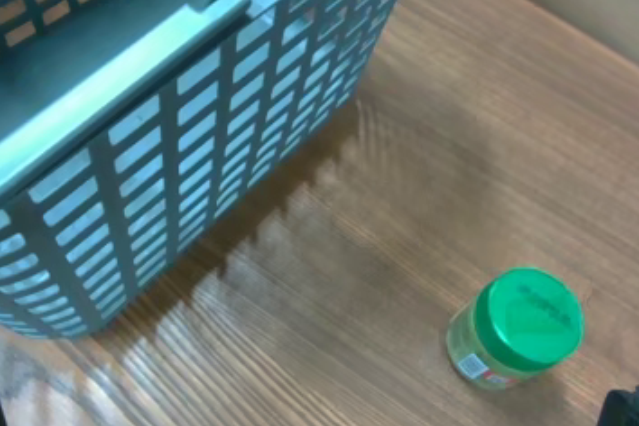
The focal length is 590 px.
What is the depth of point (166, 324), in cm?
43.3
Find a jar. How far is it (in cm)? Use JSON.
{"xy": [517, 331], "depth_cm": 37.4}
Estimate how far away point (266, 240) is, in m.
0.476
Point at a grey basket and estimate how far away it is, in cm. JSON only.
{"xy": [37, 64], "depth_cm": 50.3}
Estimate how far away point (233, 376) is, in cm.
42.1
